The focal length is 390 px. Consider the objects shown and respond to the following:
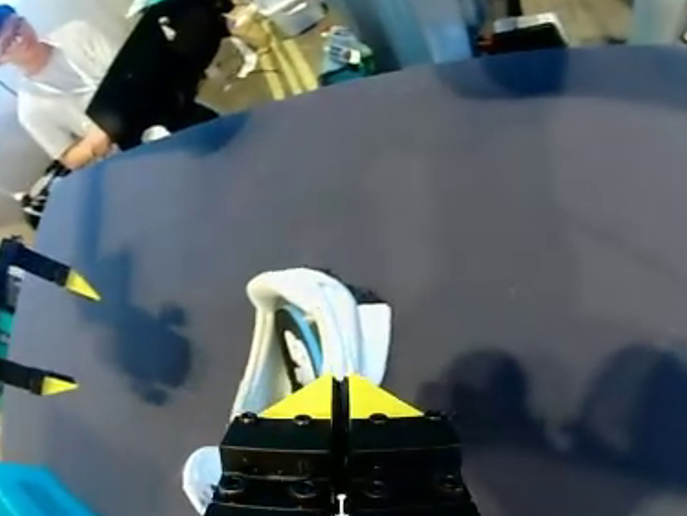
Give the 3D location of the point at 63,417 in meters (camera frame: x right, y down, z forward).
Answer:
(-0.476, 0.286, 0.498)

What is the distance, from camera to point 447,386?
0.303 meters

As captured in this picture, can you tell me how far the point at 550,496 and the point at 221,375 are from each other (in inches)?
13.46

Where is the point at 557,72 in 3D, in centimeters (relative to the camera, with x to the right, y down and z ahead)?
(23.7, -19.9, 34.5)

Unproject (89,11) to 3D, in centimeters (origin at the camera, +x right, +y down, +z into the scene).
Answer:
(-155.9, -145.4, 162.1)

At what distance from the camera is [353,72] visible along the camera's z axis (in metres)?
1.082

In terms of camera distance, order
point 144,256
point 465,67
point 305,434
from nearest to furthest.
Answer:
point 305,434 → point 465,67 → point 144,256

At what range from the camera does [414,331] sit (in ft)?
1.083

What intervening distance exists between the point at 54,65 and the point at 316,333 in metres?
1.448

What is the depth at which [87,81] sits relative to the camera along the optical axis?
1.082 meters

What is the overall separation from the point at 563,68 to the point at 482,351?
1.033 ft

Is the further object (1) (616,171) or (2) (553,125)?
(2) (553,125)

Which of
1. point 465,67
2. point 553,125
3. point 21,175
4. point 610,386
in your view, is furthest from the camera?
point 21,175

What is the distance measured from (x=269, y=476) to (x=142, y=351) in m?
0.467

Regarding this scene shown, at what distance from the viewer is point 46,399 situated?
1.756ft

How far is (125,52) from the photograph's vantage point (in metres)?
0.744

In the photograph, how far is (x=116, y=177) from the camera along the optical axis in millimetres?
642

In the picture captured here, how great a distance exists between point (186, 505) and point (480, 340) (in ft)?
1.213

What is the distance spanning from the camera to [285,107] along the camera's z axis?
0.495 m

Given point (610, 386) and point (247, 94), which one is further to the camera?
point (247, 94)

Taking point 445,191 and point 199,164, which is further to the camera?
point 199,164

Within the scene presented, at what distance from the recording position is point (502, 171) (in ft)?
1.118

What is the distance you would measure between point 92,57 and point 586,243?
154.4 cm
